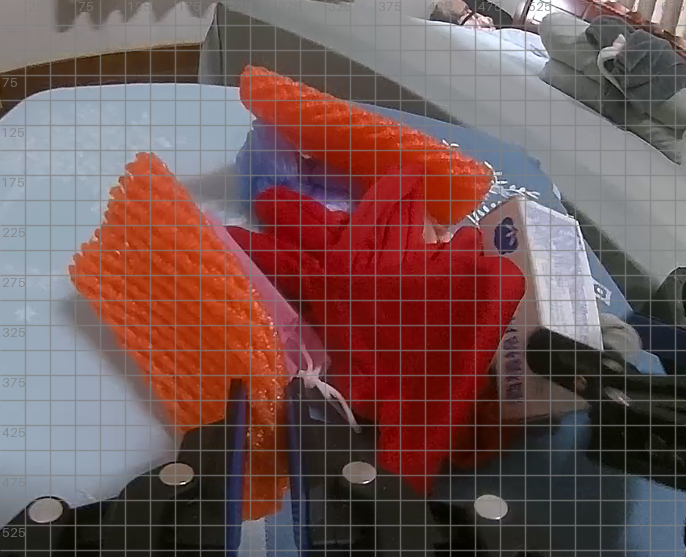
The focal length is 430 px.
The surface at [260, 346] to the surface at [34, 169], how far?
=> Around 0.263 m
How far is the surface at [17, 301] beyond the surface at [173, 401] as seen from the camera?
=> Around 0.045 m
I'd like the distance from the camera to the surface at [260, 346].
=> Around 0.121 m
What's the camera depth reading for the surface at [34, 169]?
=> Around 0.251 m
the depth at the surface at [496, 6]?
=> Around 2.383 m
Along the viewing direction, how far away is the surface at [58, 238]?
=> Around 0.208 m
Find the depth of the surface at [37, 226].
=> Around 0.211 m
